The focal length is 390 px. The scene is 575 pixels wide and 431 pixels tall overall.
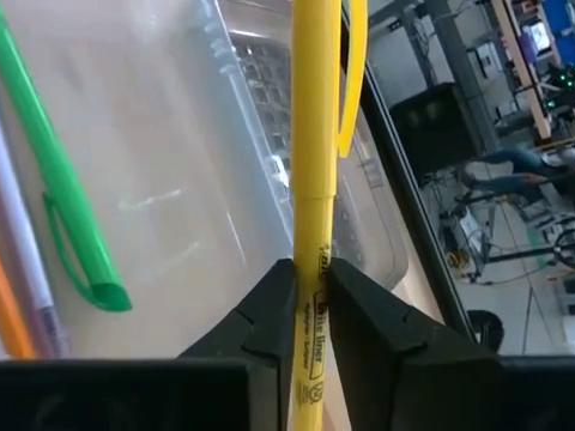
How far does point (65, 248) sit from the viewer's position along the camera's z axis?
0.486 feet

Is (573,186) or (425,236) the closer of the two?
(425,236)

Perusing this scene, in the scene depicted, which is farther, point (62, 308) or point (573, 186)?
point (573, 186)

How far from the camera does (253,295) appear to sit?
81mm

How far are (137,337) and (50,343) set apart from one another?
3.3cm

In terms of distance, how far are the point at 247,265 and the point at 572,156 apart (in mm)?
2903

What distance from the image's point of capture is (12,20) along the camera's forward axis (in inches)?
6.29

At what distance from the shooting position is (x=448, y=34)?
2.44 m

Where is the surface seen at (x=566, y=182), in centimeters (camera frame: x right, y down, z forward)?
(179.9, -21.3, 251.7)

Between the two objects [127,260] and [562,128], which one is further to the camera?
[562,128]

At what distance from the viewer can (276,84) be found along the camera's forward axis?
280 millimetres

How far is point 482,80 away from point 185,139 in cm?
294.0

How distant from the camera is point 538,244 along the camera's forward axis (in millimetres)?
3063

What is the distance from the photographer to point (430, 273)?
399mm

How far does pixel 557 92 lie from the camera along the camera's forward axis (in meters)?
2.54

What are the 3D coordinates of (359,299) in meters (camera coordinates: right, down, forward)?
(0.015, 0.017, 0.081)

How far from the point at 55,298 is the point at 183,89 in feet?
0.43

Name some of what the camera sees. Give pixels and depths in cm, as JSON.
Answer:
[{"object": "yellow pen", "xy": [319, 180], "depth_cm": 9.1}]
